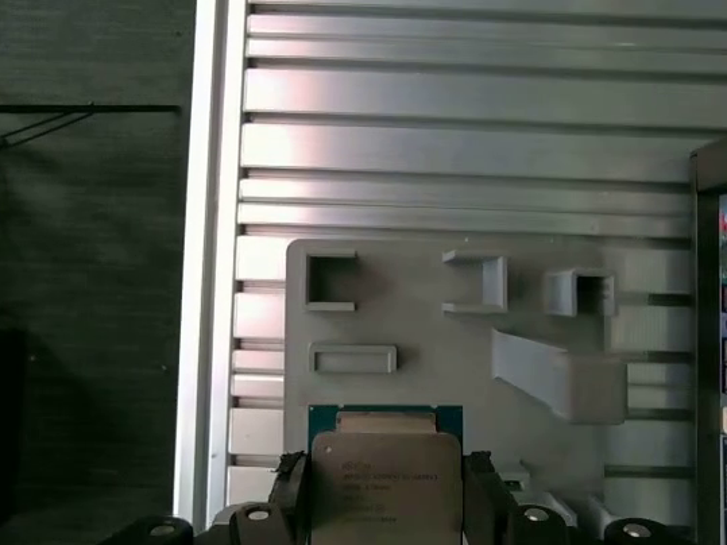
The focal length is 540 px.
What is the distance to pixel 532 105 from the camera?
379 mm

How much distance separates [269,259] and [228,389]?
0.094 meters

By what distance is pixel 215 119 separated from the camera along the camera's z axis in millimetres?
376

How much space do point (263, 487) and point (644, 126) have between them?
14.41 inches

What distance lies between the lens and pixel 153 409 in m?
1.182

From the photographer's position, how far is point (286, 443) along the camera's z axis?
0.361 metres

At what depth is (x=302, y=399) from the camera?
1.187 feet

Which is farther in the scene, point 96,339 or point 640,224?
point 96,339

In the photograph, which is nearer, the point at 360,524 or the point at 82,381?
the point at 360,524

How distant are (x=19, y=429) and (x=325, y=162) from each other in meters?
1.168

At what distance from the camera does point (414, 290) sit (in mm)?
367

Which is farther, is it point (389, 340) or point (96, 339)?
point (96, 339)

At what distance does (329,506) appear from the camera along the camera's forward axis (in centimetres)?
15.1

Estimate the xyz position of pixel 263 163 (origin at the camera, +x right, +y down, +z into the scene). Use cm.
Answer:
(-7.0, -7.7, 37.5)

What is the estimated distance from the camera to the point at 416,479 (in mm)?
152

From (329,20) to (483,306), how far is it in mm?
229

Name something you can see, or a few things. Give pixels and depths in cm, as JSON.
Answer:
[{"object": "grey fixture tray", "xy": [464, 337], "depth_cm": 36.7}]

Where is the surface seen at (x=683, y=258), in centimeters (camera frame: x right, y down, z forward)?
(22.5, -1.0, 37.8)
